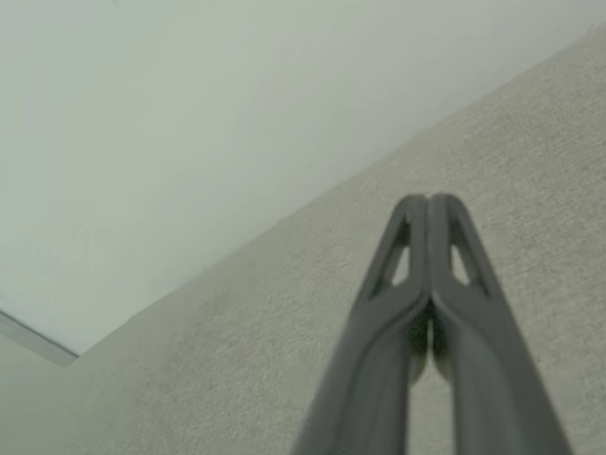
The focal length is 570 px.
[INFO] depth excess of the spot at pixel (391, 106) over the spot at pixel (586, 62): 12.6 in
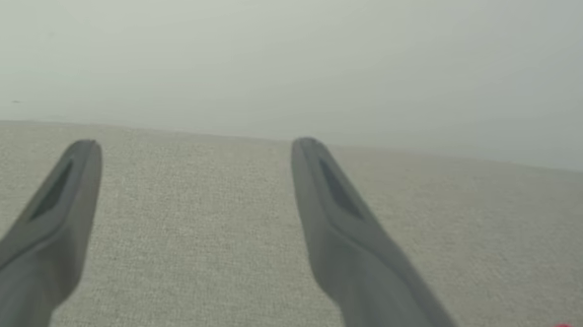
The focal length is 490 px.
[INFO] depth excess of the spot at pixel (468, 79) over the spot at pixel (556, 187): 8.3 in
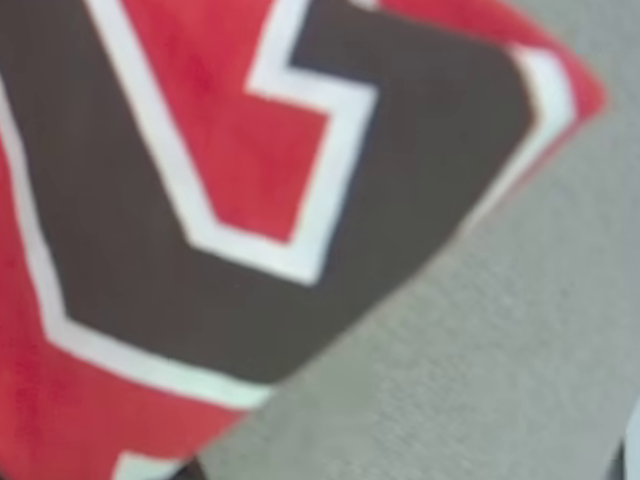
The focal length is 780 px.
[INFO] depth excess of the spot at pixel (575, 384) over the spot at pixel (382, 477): 2.4 in
